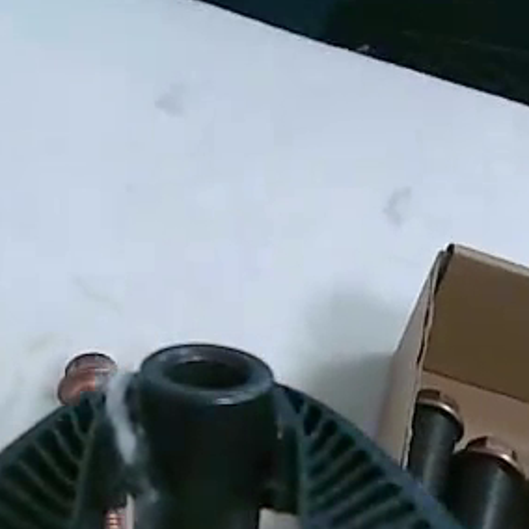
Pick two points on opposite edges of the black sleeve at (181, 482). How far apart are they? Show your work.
Real size ≈ 2.1 cm
Edge pixels: (127, 478), (272, 489)
Apparent size = √((272 − 127)² + (489 − 478)²) = 145 px
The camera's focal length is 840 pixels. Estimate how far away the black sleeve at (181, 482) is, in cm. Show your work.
Distance from the camera = focal length × real size ÷ apparent size = 840 × 2.1 ÷ 145 = 12.2 cm
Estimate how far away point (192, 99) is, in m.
0.356
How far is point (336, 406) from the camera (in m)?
0.248
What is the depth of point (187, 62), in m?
0.377
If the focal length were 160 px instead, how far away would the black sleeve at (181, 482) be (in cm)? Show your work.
Distance from the camera = focal length × real size ÷ apparent size = 160 × 2.1 ÷ 145 = 2.3 cm
